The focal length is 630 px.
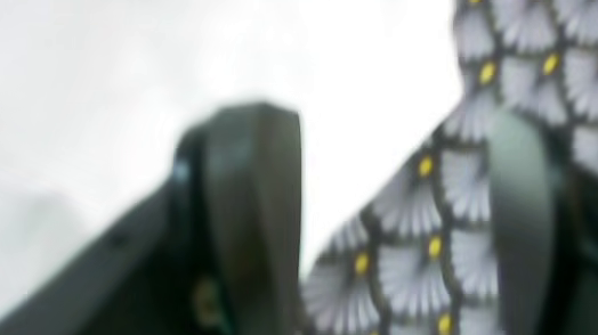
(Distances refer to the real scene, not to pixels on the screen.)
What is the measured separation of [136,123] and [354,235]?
77mm

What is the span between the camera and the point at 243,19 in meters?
0.204

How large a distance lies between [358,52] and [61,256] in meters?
0.111

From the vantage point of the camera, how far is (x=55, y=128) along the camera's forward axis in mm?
195

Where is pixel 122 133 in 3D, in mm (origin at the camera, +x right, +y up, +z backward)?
(-51, 10, -198)

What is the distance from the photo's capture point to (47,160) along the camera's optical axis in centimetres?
19.4

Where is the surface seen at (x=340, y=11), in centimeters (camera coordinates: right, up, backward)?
(1.5, 5.1, -20.9)

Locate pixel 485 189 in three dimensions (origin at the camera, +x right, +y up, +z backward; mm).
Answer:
(68, -8, -220)

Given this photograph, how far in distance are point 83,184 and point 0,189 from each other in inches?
0.85

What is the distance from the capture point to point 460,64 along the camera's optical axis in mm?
217

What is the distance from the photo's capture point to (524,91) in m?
0.222

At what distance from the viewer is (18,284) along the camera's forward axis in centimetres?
19.2

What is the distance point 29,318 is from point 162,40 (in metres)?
0.139

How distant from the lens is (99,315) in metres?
0.073

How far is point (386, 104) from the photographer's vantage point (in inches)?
8.37

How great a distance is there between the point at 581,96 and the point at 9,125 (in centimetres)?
19.1

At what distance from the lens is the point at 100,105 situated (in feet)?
0.647

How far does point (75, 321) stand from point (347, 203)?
0.146m
